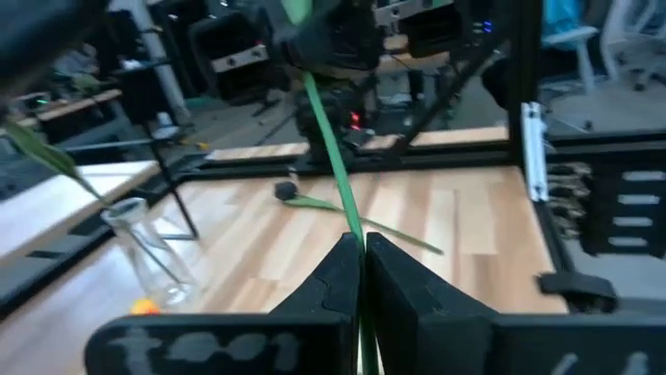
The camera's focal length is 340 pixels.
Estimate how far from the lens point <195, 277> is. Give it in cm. 47.5 centimeters.
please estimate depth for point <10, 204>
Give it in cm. 47.6 centimeters.
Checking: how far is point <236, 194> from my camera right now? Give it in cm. 67.8 centimeters.
